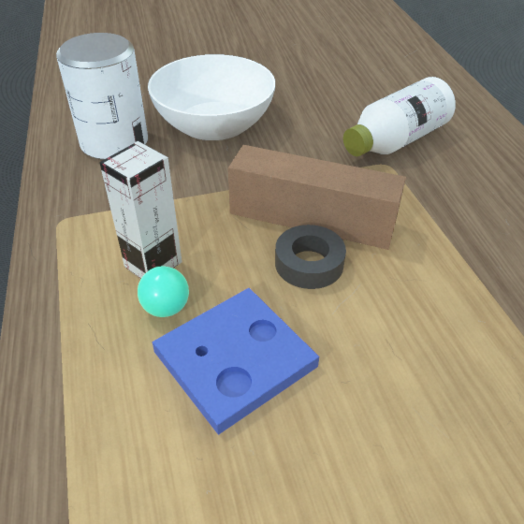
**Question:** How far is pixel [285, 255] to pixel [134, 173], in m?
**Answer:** roughly 0.14 meters

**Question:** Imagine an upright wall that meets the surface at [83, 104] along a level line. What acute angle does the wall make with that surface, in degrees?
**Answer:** roughly 0 deg

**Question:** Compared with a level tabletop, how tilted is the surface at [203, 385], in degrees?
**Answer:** roughly 0 deg

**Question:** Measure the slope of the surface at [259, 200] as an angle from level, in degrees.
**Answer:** roughly 90 deg

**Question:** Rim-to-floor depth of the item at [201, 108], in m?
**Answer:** roughly 0.05 meters

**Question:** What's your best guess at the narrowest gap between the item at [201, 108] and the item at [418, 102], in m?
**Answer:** roughly 0.09 meters

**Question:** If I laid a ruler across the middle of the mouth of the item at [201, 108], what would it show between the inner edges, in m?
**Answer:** roughly 0.14 meters

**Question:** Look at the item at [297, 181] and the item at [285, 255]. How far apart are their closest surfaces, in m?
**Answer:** roughly 0.01 meters

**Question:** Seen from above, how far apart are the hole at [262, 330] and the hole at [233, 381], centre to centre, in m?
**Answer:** roughly 0.05 meters

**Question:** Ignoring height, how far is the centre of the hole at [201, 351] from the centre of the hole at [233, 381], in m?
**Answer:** roughly 0.04 meters

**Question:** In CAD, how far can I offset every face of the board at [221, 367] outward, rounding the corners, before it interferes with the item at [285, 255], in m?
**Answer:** roughly 0.04 meters

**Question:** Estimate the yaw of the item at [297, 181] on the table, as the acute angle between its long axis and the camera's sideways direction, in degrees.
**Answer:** roughly 19 deg

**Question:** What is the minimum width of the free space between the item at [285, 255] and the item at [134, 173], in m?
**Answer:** roughly 0.08 meters

